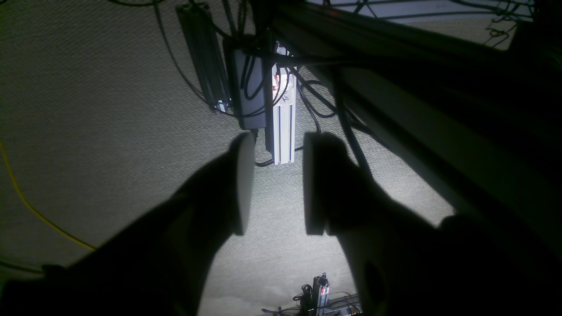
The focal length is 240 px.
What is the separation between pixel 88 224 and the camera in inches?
31.71

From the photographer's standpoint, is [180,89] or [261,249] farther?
[261,249]

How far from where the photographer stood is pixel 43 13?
1.561ft

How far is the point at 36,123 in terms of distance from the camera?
588mm

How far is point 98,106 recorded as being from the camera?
1.948ft

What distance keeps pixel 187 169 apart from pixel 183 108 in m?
0.206

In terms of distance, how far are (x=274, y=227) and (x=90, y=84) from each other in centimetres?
76.9

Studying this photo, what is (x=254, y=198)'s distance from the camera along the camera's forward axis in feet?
2.928

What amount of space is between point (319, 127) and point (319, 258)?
76.0 centimetres

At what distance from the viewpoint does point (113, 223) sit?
82.4cm

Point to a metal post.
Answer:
[283,123]

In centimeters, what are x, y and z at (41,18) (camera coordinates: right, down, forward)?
(-50.5, -29.4, 48.0)

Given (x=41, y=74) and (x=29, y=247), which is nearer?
(x=41, y=74)

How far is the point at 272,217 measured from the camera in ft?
3.184

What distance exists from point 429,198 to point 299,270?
74.2 centimetres

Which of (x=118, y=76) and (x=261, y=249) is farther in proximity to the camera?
(x=261, y=249)

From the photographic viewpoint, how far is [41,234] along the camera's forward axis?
79.3 centimetres

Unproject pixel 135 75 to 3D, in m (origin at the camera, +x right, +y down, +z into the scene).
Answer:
(-0.361, -0.204, 0.569)
